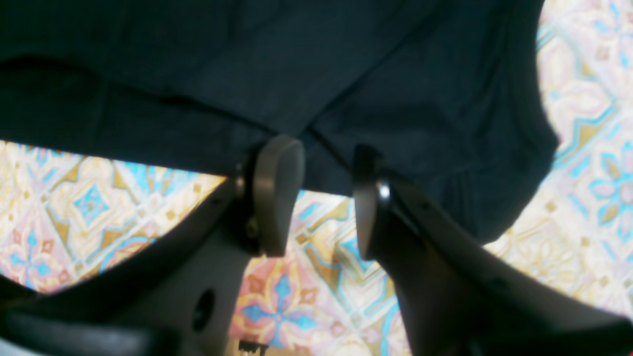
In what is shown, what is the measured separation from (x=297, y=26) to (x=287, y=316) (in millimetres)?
239

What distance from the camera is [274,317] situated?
216 mm

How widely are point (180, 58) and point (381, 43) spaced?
0.570 ft

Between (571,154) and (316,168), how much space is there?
0.624ft

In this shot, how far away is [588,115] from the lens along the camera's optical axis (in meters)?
0.198

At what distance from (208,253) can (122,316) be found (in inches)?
0.97

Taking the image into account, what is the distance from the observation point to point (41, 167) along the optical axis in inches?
9.74

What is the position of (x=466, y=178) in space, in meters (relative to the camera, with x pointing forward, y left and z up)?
(0.207, -0.115, 0.000)

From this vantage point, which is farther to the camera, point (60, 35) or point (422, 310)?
point (60, 35)

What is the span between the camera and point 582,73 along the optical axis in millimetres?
199

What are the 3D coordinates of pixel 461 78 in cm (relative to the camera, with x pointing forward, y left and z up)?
(21.0, -11.3, 7.8)

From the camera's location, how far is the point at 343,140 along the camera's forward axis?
0.218 meters

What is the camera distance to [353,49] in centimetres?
22.2

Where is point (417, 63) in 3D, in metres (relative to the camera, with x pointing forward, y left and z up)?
(0.215, -0.080, 0.092)

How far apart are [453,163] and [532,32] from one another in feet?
0.385

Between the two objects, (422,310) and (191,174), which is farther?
(191,174)

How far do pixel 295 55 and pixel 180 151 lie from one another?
0.127m

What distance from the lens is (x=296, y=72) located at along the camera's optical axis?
0.226 metres

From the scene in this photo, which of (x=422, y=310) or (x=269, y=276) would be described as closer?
(x=422, y=310)

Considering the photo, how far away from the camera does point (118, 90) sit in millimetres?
242

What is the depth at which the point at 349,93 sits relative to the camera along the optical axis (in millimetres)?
220
